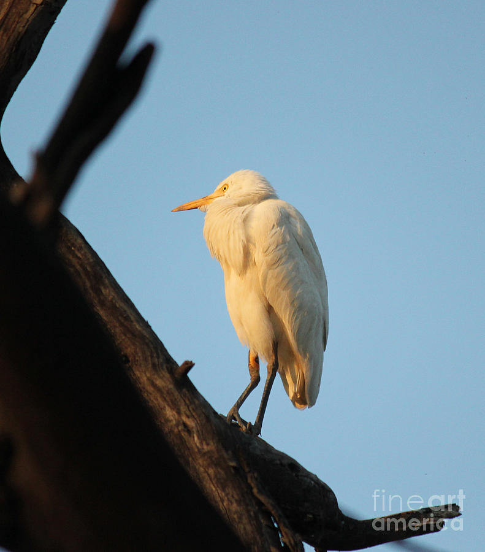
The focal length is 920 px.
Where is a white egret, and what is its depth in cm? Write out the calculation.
Pixel: (268, 286)
Opposite edges: (239, 170), (300, 408)
Size in pixels = √((300 − 239)² + (408 − 170)²) = 246 px
Physical size ≈ 36.0 cm
Depth = focal length × physical size ÷ size in pixels = 920 × 36.0 ÷ 246 = 134.6 cm
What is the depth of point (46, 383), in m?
0.59
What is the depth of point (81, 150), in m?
0.56
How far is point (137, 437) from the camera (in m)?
0.60
